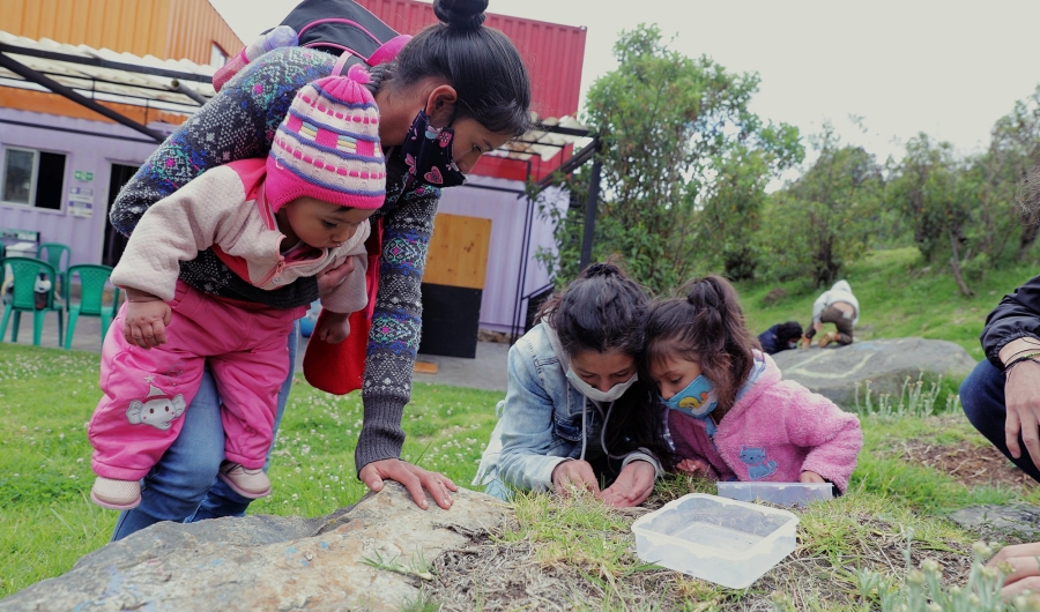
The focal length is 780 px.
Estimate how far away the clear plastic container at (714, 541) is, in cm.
187.2
